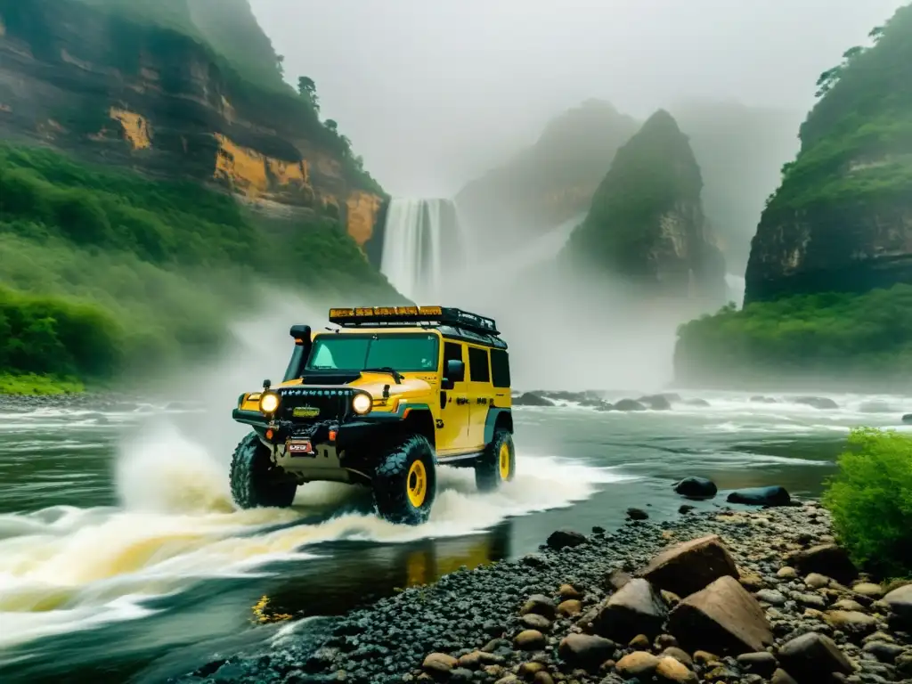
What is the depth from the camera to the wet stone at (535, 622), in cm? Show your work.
Edges: (519, 618), (551, 626)
Actual size across the view ≈ 26.0 cm
Size in the image = √((551 - 519)² + (626 - 618)²) = 33 px
Focal length ≈ 660 px
Distance = focal length × actual size / size in the image = 660 × 26.0 / 33 = 520.0 cm
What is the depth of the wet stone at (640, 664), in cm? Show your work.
Edges: (616, 662), (657, 665)
Actual size across the view ≈ 27.3 cm
Size in the image = √((657 - 616)² + (665 - 662)²) = 41 px
Distance = focal length × actual size / size in the image = 660 × 27.3 / 41 = 439.5 cm
